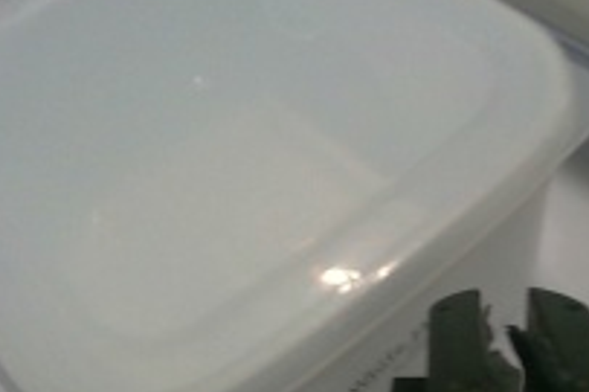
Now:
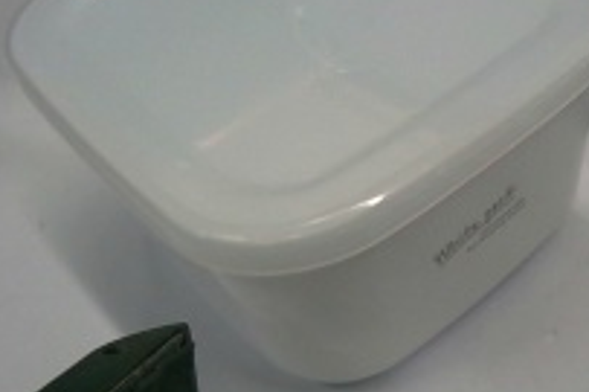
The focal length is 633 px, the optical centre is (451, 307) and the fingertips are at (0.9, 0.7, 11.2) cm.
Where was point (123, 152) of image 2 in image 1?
out of view
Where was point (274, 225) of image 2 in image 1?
out of view
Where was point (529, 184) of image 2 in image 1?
[471, 282]
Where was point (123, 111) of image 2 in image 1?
out of view
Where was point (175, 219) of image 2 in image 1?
out of view
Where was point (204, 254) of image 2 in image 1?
out of view
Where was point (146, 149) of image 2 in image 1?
[2, 285]
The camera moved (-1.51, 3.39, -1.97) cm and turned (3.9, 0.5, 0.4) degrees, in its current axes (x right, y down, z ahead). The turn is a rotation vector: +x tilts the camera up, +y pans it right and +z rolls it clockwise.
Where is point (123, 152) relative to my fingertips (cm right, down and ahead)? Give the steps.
Same point in image 1: out of view, so can't triangulate
Depth by eye ≈ 12.1 cm
Right of the camera = (x − centre x) × depth ÷ focal length = (123 − 451) × 12.1 ÷ 633 = -6.3 cm
Down from the camera = (y − centre y) × depth ÷ focal length = (152 − 307) × 12.1 ÷ 633 = -3.0 cm
Offset = (right, down, depth) − fingertips = (-6.3, -3.0, 12.1) − (0.9, 0.7, 11.2) = (-7.2, -3.7, 0.9) cm
Between the fingers? no
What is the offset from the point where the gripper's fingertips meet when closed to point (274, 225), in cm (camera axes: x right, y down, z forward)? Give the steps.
Same point in image 1: out of view, so can't triangulate
Depth by eye ≈ 10.9 cm
Right of the camera = (x − centre x) × depth ÷ focal length = (274 − 451) × 10.9 ÷ 633 = -3.0 cm
Down from the camera = (y − centre y) × depth ÷ focal length = (225 − 307) × 10.9 ÷ 633 = -1.4 cm
Offset = (right, down, depth) − fingertips = (-3.0, -1.4, 10.9) − (0.9, 0.7, 11.2) = (-3.9, -2.1, -0.3) cm
Between the fingers? no
